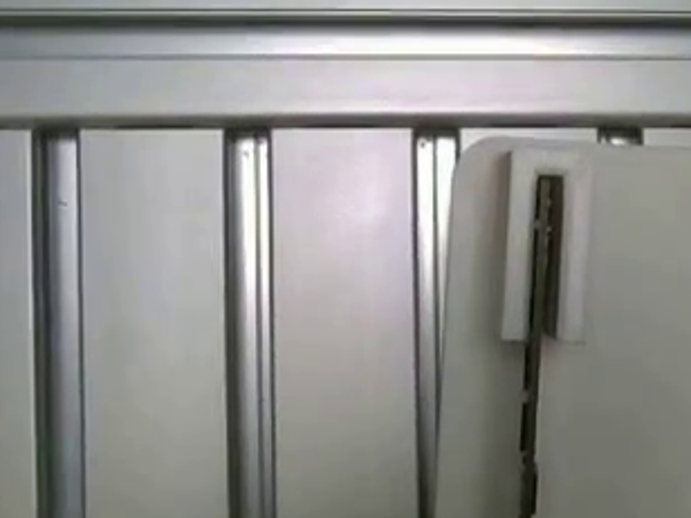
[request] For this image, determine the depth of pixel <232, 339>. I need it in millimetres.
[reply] Pixel <232, 339> lies at roughly 192 millimetres from the camera.
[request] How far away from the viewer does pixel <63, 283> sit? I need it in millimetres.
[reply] Relative to the camera, pixel <63, 283> sits at a depth of 195 millimetres.
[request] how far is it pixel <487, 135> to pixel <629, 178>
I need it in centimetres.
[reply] A string stretched from pixel <487, 135> to pixel <629, 178> would measure 3.1 centimetres.
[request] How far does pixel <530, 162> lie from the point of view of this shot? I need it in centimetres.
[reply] Pixel <530, 162> is at a depth of 15.6 centimetres.
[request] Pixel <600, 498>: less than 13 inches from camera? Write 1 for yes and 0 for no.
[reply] 1
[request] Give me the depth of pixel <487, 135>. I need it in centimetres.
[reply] The depth of pixel <487, 135> is 18.7 centimetres.
